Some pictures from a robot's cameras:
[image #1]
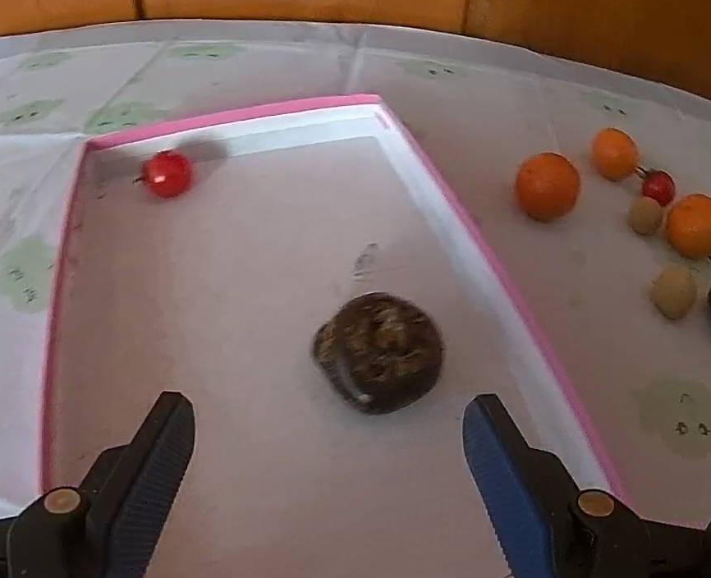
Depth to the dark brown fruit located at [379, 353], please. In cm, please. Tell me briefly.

Approximately 18.2 cm.

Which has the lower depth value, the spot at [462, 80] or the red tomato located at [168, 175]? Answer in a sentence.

The red tomato located at [168, 175] sits closer.

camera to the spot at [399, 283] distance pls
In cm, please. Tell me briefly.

Approximately 23.6 cm.

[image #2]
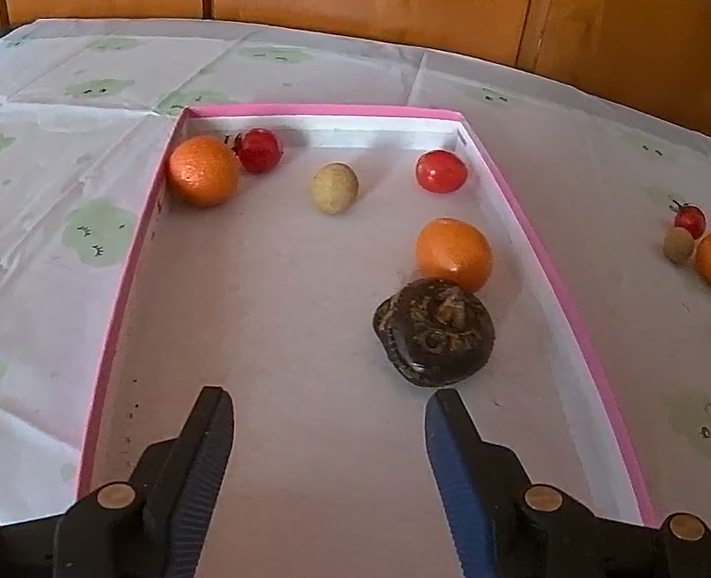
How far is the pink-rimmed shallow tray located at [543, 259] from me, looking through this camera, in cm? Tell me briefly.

22.8 cm from the camera.

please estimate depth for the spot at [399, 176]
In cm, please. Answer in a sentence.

I'd estimate 30.6 cm.

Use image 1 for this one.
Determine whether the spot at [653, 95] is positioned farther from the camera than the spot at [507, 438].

yep

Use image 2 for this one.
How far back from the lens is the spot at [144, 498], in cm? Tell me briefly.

7.9 cm from the camera.

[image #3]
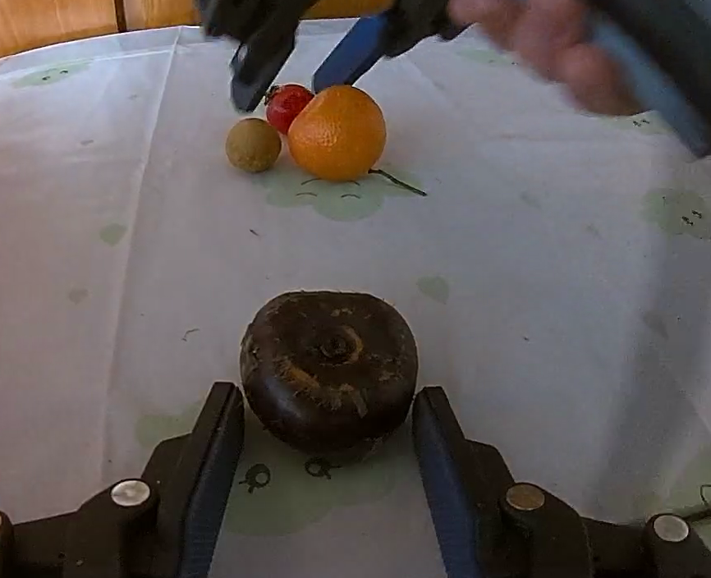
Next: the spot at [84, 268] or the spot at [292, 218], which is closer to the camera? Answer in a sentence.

The spot at [84, 268] is closer to the camera.

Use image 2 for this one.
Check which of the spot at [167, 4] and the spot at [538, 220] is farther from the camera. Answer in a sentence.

The spot at [167, 4] is deeper.

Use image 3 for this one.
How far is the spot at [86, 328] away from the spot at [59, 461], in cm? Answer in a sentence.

It comes to 4.6 cm.

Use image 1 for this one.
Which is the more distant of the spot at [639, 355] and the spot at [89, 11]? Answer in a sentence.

I'd go with the spot at [89, 11].

